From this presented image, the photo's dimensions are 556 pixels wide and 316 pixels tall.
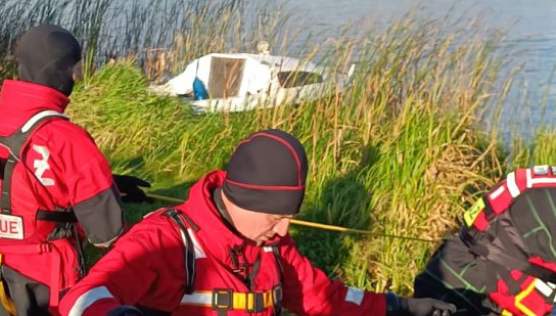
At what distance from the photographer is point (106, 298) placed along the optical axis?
3115 millimetres

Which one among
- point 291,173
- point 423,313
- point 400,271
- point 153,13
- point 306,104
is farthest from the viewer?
point 153,13

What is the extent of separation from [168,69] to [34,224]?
31.8 ft

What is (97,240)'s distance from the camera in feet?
14.5

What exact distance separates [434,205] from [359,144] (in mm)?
1088

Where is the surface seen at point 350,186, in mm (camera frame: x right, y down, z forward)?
(657, 261, 9334)

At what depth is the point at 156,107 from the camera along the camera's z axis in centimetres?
1180

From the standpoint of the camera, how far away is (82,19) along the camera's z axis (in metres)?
15.3

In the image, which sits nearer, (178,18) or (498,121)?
(498,121)

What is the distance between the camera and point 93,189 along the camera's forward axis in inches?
175

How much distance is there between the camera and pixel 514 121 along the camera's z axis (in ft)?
41.4

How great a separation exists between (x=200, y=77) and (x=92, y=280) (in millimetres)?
10351

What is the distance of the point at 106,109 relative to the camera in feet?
38.7

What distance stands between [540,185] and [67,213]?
2158 mm

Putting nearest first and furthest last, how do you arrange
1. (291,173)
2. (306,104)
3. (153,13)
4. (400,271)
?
(291,173) → (400,271) → (306,104) → (153,13)

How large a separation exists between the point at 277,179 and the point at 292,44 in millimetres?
9660

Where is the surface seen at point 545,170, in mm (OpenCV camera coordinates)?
(1284, 60, 4862)

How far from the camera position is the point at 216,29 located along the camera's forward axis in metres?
13.8

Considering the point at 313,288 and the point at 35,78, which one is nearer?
the point at 313,288

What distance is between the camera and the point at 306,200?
9.31m

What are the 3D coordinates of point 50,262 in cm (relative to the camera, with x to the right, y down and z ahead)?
(-100, 46, 465)

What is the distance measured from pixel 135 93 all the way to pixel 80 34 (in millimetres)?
3339

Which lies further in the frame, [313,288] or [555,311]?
[555,311]
